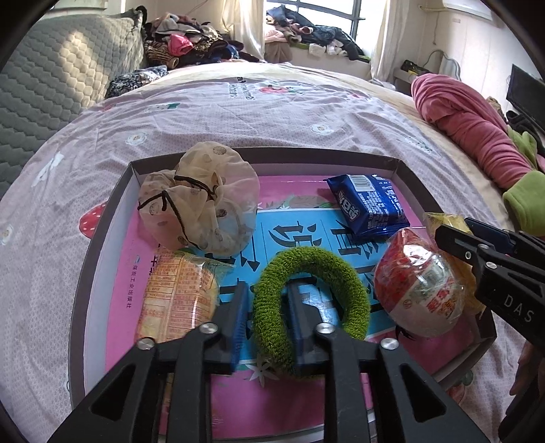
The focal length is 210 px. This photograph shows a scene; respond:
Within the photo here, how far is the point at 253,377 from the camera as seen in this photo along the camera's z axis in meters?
0.10

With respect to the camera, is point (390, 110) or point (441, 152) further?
point (390, 110)

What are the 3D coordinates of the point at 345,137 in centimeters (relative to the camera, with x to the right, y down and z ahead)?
(11.1, -13.9, 26.7)

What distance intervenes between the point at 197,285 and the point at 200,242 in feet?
0.10

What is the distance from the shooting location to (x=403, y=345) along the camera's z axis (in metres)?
0.11

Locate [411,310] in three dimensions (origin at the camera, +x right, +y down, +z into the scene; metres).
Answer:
(0.080, 0.044, 0.093)

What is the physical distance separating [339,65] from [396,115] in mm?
2264

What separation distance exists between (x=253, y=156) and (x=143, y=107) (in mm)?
341

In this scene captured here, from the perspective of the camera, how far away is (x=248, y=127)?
260 millimetres

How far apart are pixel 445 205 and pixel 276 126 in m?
0.26

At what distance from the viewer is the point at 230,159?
14.7cm

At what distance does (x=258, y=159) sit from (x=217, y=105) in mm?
211

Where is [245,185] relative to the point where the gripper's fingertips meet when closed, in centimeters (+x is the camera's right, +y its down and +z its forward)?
(-1.7, -6.9, 1.6)

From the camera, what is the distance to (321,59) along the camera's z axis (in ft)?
5.82

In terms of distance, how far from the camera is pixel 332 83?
0.70 metres

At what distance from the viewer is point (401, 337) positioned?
0.11 meters

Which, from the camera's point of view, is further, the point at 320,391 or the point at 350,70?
the point at 350,70

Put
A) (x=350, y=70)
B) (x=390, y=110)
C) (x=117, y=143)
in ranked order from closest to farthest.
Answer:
(x=117, y=143)
(x=390, y=110)
(x=350, y=70)

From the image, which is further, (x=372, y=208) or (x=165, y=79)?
(x=165, y=79)

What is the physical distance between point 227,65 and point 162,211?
1.20 m

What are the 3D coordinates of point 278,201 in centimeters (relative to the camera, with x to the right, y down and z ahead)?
(0.8, -2.8, 18.3)

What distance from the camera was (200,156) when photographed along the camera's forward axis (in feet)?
0.45

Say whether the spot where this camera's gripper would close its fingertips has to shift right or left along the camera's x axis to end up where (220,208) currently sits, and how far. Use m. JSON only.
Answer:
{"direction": "left", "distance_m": 0.032}

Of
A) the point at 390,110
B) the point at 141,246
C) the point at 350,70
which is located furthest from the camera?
the point at 350,70

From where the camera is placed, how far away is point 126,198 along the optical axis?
15.5 cm

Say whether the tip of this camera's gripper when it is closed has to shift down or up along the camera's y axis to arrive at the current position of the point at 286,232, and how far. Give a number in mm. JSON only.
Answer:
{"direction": "up", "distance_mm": 36}

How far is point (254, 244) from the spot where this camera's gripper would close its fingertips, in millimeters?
37
